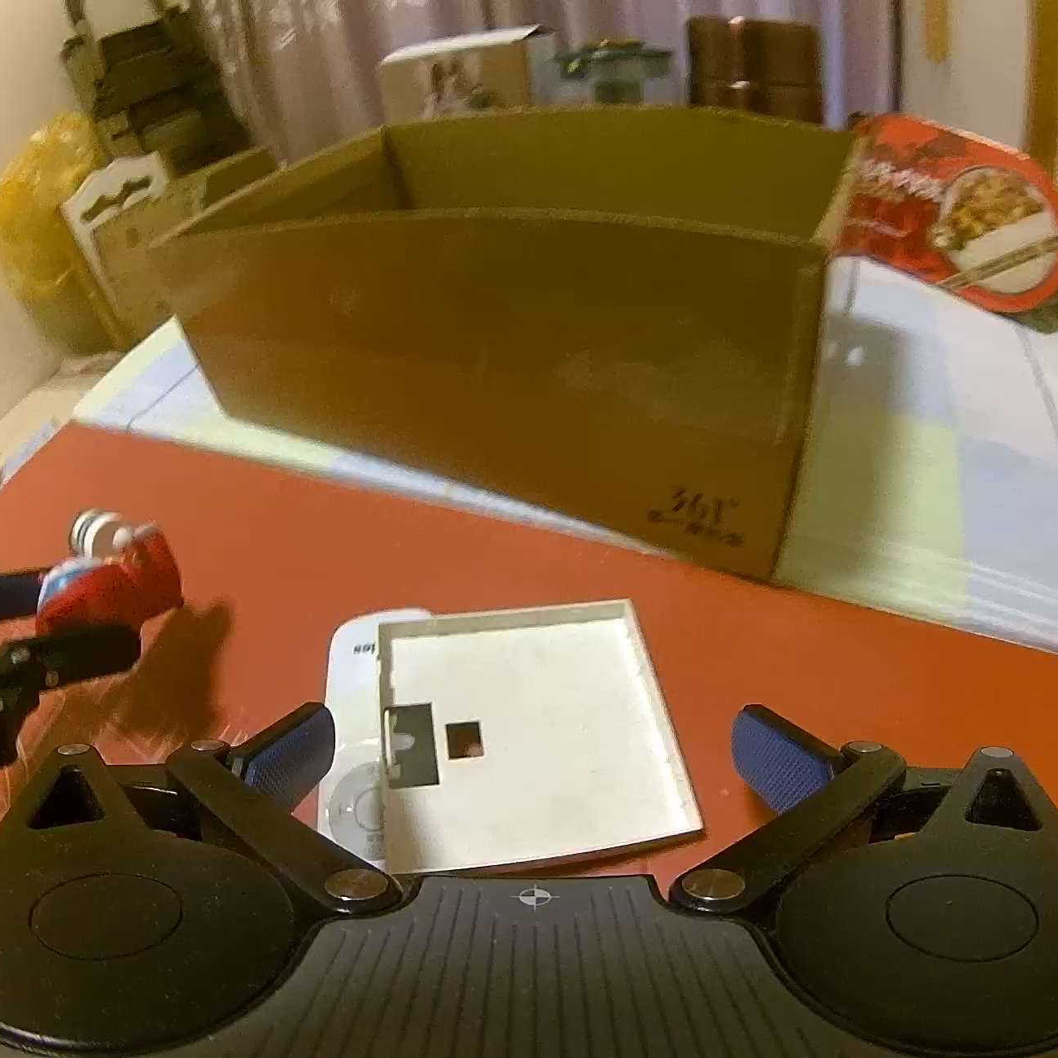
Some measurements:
The true width of the tray is 9 cm.
